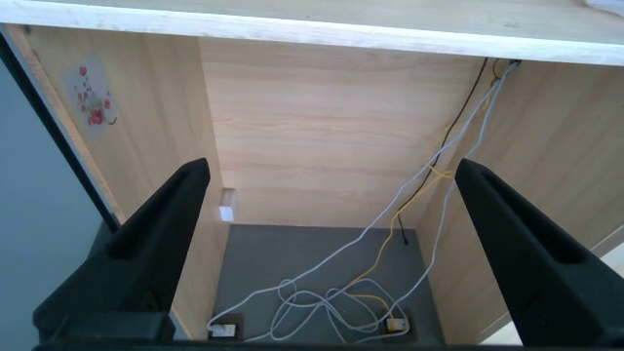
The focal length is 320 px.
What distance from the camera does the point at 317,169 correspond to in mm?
1060

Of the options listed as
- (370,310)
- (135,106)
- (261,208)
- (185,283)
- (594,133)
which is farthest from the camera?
(261,208)

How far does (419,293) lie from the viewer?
1139 millimetres

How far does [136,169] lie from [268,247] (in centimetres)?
73.8

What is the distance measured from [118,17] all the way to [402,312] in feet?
3.579

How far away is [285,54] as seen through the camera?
783 millimetres

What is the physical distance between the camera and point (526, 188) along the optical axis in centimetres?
73.6

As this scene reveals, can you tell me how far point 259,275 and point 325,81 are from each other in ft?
2.223

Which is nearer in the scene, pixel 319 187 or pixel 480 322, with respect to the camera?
pixel 480 322

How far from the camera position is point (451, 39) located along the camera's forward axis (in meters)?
0.279

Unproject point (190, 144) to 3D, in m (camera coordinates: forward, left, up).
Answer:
(0.756, 0.277, 0.096)

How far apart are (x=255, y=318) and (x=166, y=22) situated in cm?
95.9

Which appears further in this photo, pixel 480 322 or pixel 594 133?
pixel 480 322

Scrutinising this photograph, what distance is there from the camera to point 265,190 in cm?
112.6

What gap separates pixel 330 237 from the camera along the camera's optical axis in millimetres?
1247

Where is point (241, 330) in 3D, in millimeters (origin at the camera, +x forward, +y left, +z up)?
(1033, 219, -442)

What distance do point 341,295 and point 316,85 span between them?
685mm

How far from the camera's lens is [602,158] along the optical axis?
56.8 centimetres

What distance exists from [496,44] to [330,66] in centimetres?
56.6

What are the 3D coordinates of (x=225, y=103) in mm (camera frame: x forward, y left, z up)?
(874, 228, 220)

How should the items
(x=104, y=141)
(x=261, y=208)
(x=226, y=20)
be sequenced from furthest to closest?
(x=261, y=208)
(x=104, y=141)
(x=226, y=20)

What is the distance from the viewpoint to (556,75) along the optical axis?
0.664 m

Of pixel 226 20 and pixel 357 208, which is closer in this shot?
pixel 226 20
